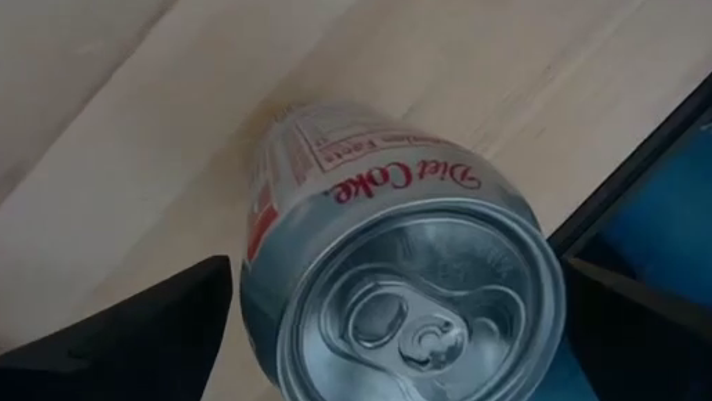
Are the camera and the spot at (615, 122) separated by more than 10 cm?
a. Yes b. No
a.
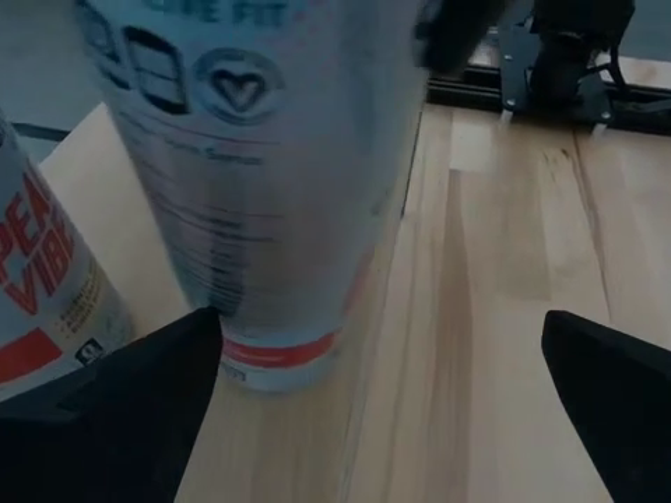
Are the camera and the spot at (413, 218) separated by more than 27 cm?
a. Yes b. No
a.
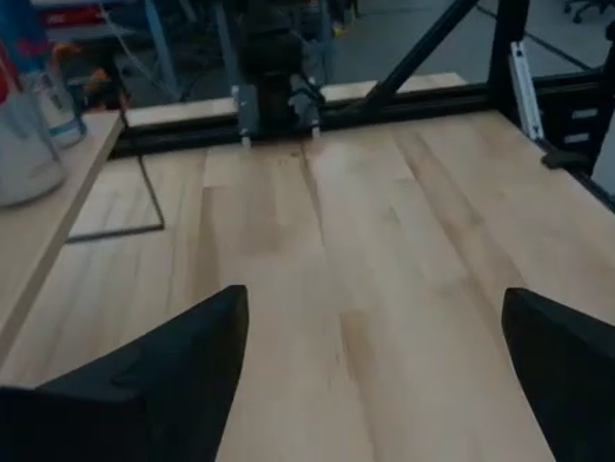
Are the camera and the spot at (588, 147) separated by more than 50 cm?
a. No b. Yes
b.
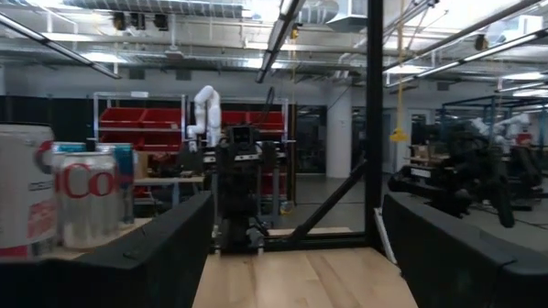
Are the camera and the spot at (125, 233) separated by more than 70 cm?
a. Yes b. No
b.
